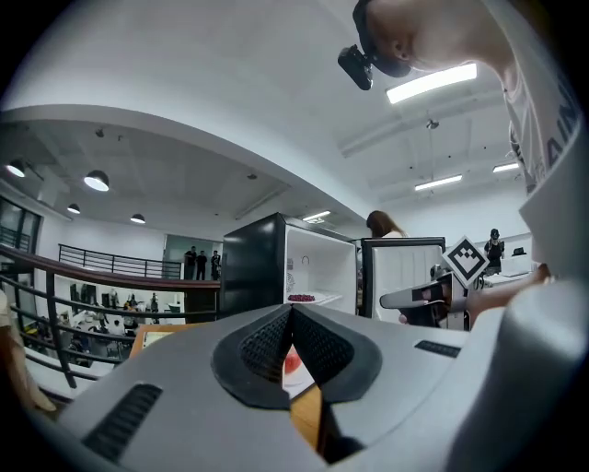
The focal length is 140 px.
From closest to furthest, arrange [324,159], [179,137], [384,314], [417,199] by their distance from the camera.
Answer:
[384,314]
[179,137]
[324,159]
[417,199]

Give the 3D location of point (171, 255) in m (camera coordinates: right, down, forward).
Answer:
(-4.246, 0.701, 4.037)

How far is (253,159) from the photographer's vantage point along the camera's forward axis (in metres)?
1.304

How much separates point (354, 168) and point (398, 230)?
9.177 feet

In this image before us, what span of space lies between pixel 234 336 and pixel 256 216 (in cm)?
524.3

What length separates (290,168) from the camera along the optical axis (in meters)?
1.536

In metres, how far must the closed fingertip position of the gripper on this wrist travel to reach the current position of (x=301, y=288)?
0.504

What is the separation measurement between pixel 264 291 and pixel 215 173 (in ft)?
10.918

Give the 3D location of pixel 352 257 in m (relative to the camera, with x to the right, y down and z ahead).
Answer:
(0.248, 0.086, 0.526)

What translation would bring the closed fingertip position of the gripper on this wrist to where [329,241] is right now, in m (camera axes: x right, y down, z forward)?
(0.111, -0.035, 0.316)

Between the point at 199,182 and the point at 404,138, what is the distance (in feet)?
15.519

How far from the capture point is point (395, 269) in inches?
18.32

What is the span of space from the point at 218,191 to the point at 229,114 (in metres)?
2.718

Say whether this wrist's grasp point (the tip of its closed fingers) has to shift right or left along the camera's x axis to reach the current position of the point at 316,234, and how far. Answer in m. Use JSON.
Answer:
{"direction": "right", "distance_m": 0.055}

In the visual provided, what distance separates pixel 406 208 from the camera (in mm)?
3713

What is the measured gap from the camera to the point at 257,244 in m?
0.308

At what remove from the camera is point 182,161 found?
7.205ft

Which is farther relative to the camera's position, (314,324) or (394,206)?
(394,206)

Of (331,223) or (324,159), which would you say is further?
(331,223)

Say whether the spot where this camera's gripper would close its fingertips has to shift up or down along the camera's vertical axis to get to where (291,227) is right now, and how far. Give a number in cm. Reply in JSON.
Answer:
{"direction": "up", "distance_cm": 7.2}

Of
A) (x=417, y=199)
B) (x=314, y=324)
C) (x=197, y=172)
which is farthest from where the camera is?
(x=417, y=199)

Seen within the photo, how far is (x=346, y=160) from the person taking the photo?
2.829 metres

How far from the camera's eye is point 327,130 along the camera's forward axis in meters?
2.305

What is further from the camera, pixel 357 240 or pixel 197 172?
pixel 197 172

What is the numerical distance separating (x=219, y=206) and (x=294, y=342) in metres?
4.893

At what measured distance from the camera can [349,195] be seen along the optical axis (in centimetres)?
261.0

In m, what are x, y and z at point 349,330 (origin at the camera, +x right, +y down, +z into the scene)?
(0.031, 0.050, 0.063)
